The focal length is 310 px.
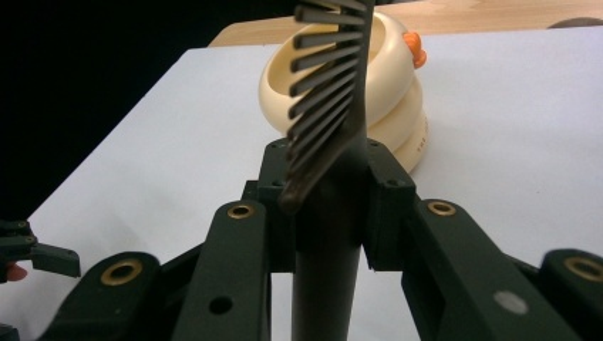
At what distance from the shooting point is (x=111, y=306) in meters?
0.052

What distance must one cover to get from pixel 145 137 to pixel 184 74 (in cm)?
14.0

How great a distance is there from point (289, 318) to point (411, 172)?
135mm

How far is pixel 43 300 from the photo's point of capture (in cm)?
32.9

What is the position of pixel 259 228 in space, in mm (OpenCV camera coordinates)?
(-9, 13, 71)

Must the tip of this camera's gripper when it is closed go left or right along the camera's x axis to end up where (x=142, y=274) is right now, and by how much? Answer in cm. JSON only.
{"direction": "left", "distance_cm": 4.0}

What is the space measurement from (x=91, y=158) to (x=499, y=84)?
1.799ft

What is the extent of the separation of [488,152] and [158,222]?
30.5 cm

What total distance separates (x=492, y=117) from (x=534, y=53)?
0.240 ft

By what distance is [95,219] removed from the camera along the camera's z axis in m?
0.374

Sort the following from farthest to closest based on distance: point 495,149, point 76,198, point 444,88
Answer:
1. point 76,198
2. point 444,88
3. point 495,149

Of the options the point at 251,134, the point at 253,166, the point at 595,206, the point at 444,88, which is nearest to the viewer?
the point at 595,206

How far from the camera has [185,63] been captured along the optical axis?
549mm

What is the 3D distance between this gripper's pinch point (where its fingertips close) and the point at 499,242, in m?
0.130

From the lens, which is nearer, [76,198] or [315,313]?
[315,313]

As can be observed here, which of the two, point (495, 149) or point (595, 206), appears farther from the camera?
point (495, 149)

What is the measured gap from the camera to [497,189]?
7.74 inches

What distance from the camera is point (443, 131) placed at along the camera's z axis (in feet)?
0.787

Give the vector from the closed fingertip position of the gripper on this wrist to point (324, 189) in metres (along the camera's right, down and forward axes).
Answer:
(-0.002, -0.003, -0.029)

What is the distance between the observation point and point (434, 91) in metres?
0.268

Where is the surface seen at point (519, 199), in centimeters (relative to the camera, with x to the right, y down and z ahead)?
(13.4, 1.7, 18.8)

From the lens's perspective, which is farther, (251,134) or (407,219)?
(251,134)

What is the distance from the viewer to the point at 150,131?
0.446 meters

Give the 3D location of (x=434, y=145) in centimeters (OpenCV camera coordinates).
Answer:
(10.3, -2.0, 23.6)

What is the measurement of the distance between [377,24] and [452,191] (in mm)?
120

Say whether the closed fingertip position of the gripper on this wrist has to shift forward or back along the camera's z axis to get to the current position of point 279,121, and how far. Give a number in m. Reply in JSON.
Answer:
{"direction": "forward", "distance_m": 0.073}

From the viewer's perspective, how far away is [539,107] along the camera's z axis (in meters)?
0.218
